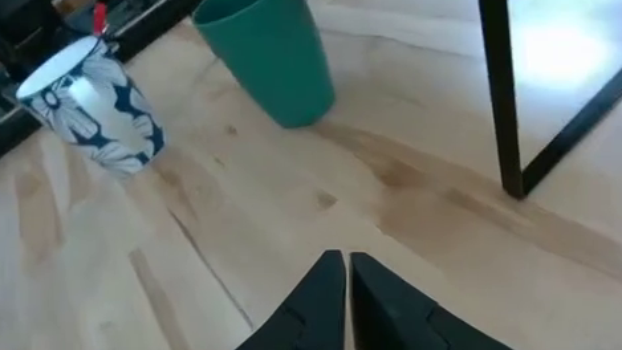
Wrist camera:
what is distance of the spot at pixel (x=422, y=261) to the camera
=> 0.217 m
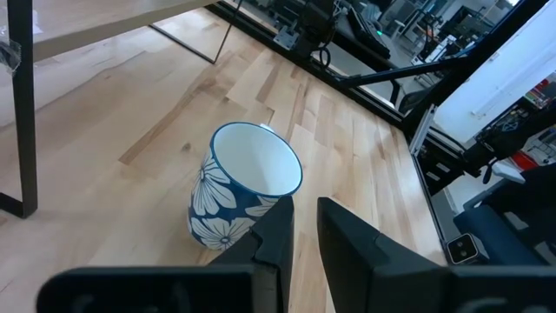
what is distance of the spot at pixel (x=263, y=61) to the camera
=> 0.646 m
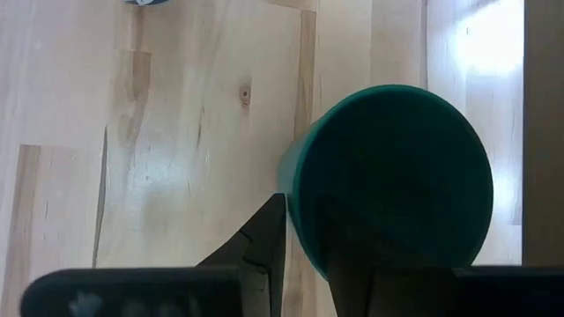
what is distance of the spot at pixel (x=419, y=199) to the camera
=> 0.132 m
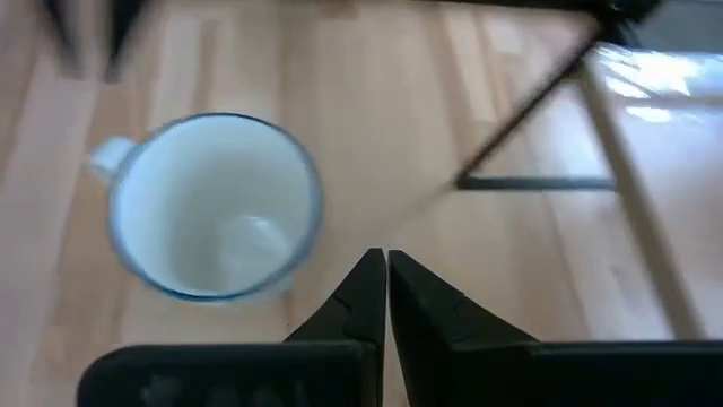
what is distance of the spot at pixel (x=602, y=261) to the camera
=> 0.294 m
